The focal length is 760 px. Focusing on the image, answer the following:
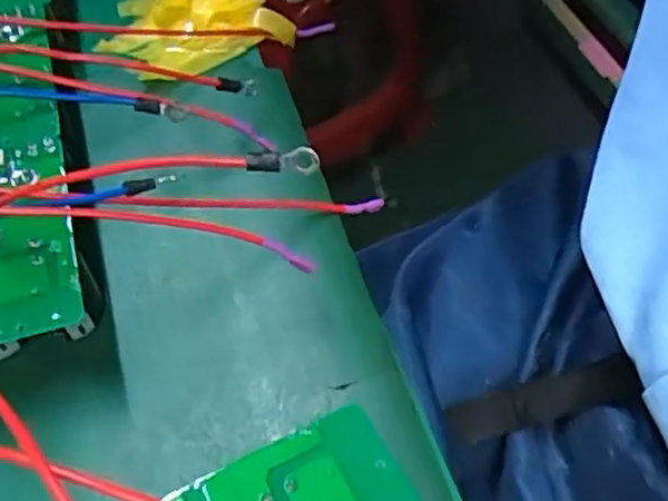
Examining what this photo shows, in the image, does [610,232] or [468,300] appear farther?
[468,300]

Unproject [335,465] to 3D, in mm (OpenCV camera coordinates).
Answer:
(1, 80, 285)

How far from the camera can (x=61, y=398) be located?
36.2cm

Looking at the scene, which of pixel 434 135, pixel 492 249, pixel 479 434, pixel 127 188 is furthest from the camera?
pixel 434 135

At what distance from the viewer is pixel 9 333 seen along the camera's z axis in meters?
0.32

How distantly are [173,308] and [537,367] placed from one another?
22.1 centimetres

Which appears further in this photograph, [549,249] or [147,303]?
[549,249]

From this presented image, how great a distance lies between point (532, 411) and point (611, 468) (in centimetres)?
5.3

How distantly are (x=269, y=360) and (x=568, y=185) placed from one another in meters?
0.27

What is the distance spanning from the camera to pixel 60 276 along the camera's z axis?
0.33m

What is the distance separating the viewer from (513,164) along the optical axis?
1.82 meters

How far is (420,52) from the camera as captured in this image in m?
1.42

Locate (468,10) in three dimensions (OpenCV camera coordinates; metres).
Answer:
(0.250, -0.447, 1.401)

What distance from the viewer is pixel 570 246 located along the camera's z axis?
477 mm

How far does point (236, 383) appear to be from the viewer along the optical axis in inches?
14.18

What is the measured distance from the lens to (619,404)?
0.40m

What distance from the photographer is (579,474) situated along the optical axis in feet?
1.41

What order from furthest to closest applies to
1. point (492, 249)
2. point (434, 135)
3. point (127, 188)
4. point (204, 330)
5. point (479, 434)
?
point (434, 135) → point (492, 249) → point (479, 434) → point (204, 330) → point (127, 188)

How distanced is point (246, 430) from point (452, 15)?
3.916ft

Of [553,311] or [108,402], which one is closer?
[108,402]

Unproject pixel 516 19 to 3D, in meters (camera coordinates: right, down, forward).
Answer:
(0.363, -0.460, 1.498)

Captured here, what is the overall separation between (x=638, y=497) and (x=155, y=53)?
37.7cm

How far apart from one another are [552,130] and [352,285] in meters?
1.55
